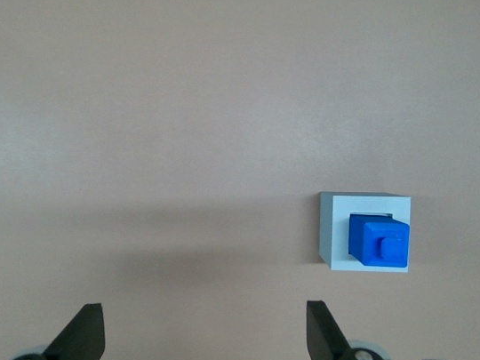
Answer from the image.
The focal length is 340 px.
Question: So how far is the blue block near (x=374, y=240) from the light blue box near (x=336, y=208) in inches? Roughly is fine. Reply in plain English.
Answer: They're about 3 inches apart.

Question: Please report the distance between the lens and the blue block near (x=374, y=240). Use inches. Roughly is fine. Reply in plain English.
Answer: About 14 inches.

